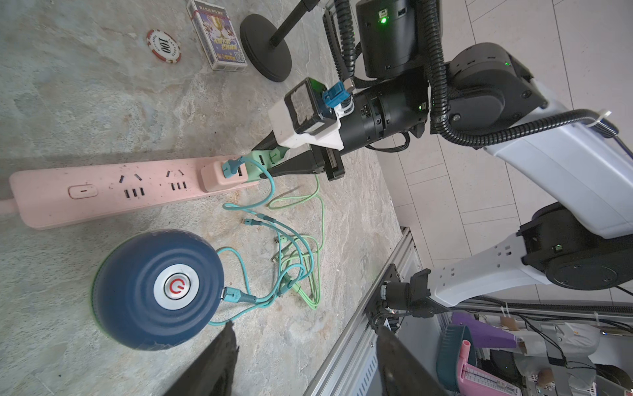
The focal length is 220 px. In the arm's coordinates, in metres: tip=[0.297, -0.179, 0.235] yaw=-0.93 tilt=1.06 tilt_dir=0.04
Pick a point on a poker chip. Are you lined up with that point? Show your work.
Poker chip: at (163, 46)
Spot straight below the gripper: (205, 315)
Error right in the image ≈ -0.060 m
Error up in the image ≈ 0.302 m
Image right, in the arm's axes = (cos(yaw), sin(yaw)) = (cos(-0.93), sin(-0.93)) = (0.598, -0.802)
Image up, in the arm's axes = (-sin(yaw), cos(yaw)) = (0.802, 0.598)
Move = error right × image right + error up × image up = -0.060 × (0.598, -0.802) + 0.302 × (0.802, 0.598) = (0.206, 0.229) m
New position = tip + move = (0.297, -0.179) + (0.206, 0.229) = (0.503, 0.050) m
Length of the move = √(0.206² + 0.229²) = 0.308 m
Lined up (within 0.02 m)? 0.308 ≥ 0.02, so no
